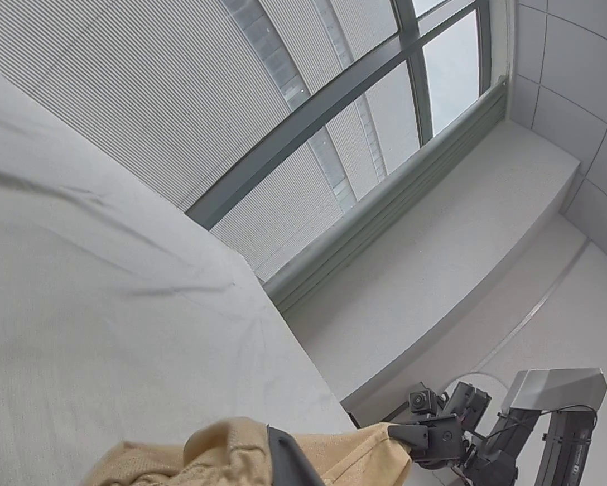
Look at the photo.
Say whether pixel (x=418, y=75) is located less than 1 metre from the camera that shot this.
No.
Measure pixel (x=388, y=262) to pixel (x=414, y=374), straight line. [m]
1.05
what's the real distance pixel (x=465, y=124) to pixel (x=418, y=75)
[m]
0.67
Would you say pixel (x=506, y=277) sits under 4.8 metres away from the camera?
Yes.
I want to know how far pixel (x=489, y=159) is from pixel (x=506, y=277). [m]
1.05
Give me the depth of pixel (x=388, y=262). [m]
2.17
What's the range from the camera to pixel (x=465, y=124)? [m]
2.13
